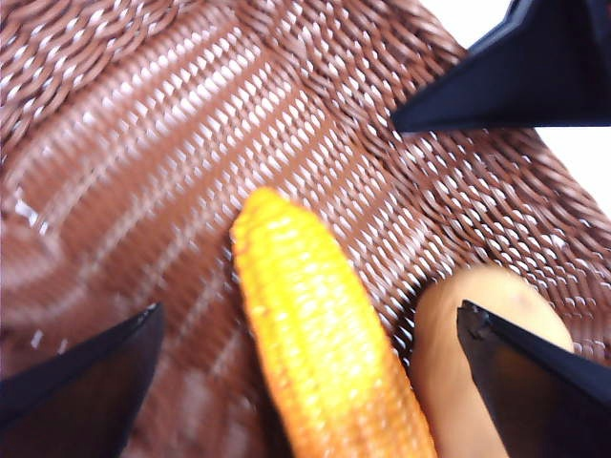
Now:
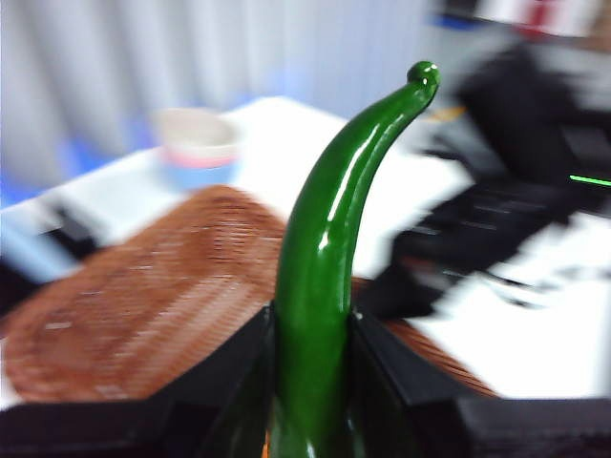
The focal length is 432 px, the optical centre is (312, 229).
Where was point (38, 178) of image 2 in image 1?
out of view
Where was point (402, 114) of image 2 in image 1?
moved
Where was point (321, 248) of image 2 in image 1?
moved
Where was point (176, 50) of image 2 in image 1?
out of view
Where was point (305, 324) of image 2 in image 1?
moved
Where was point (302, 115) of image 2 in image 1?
out of view
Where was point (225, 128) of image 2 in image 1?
out of view
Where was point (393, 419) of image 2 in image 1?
on the gripper
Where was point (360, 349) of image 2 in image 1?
on the gripper
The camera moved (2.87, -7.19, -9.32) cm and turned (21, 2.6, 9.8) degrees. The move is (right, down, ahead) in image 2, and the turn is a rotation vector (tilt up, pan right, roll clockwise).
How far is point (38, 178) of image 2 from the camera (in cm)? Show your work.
In image 1: out of view, so can't triangulate
Depth ≈ 72.5 cm
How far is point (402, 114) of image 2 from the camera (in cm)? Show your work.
In image 1: it moved, so can't triangulate
Depth ≈ 13.6 cm
